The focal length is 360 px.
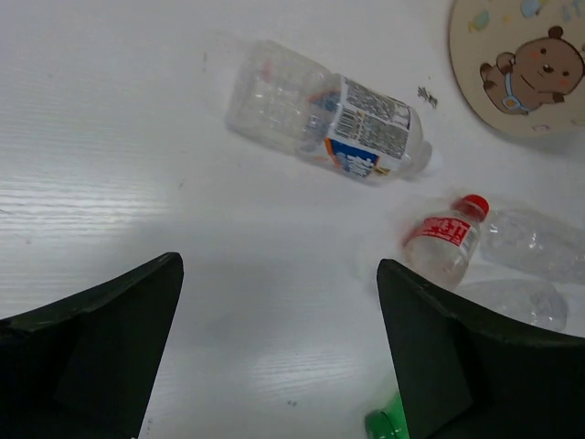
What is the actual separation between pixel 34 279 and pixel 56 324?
21.3cm

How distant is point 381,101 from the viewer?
28.2 centimetres

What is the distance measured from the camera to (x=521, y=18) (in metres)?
0.32

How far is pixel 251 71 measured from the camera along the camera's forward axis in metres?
0.31

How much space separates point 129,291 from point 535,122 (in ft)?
1.40

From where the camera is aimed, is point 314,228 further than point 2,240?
Yes

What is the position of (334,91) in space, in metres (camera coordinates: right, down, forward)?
(0.032, -0.103, 0.279)

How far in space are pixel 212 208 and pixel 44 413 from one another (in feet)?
0.75

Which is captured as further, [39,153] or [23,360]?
[39,153]

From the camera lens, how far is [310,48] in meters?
0.33

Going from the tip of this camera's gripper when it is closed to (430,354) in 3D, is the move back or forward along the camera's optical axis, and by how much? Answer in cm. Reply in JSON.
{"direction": "back", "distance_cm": 5.9}

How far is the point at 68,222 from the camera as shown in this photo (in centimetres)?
25.1

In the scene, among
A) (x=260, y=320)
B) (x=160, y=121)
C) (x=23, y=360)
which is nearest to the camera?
(x=23, y=360)

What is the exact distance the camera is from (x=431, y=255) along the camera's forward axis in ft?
1.07

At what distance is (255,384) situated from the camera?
30.3cm

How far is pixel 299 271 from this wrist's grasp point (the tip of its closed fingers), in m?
0.17

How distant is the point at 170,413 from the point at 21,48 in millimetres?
283

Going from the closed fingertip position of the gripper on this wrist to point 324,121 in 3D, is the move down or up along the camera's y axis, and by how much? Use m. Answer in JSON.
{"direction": "up", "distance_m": 0.096}

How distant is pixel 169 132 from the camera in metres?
0.28

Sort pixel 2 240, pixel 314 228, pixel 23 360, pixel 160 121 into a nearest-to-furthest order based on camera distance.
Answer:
pixel 23 360
pixel 2 240
pixel 160 121
pixel 314 228

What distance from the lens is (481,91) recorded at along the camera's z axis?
1.257 ft

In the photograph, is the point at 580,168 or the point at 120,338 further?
the point at 580,168

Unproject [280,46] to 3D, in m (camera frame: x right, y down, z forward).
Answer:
(-0.011, -0.158, 0.319)

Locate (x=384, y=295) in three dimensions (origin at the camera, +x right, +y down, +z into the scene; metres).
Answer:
(0.035, 0.028, 0.136)

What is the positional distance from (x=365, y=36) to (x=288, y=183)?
17.4 cm

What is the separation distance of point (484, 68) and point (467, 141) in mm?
79

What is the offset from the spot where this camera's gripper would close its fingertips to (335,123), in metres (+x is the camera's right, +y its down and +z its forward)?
(0.038, -0.090, 0.118)
